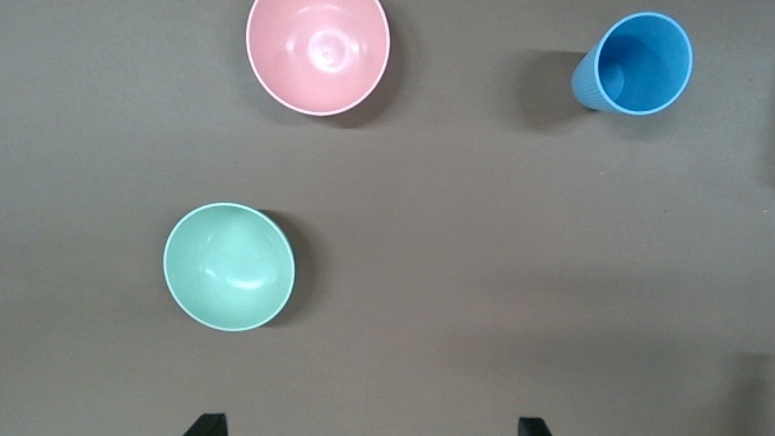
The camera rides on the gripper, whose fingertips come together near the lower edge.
In this wrist-cam shot, should you move up or down to point straight at the pink bowl at (318, 35)?
=> up
remaining fingertip advance to the green bowl at (230, 265)?
=> 391 millimeters
The green bowl at (230, 265): left or right of the hand?
=> left
Measure the sideways offset of the pink bowl at (318, 35) from the jaws.
=> left: 79 millimeters
Along the gripper's axis, how far is the pink bowl at (318, 35) ahead of the jaws?
=> 365 millimeters
